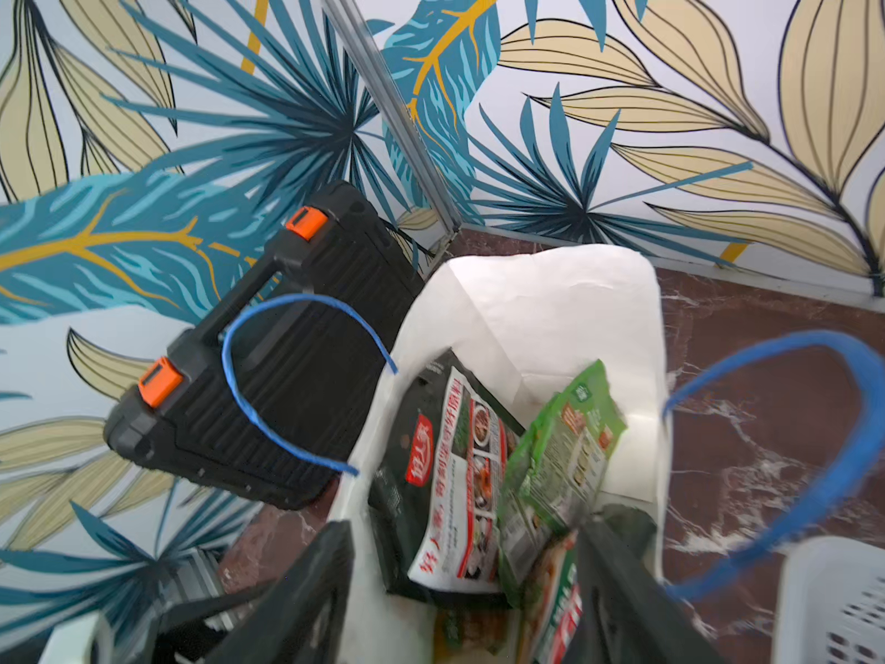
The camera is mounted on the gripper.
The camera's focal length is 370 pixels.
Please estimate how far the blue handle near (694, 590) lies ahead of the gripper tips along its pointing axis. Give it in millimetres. 152 mm
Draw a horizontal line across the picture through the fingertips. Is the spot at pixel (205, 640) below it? yes
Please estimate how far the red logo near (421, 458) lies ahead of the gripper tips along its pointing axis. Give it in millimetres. 153 mm
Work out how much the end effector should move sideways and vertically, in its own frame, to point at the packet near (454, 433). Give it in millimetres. 9 mm to the left, 140 mm down
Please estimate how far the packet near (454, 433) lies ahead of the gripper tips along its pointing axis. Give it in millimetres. 196 mm
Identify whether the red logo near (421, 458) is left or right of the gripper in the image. left
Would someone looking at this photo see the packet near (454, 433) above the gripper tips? yes
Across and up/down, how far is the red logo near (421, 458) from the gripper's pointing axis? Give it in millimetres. 33 mm to the left, 125 mm down
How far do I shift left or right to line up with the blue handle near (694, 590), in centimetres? 21.9 cm to the right
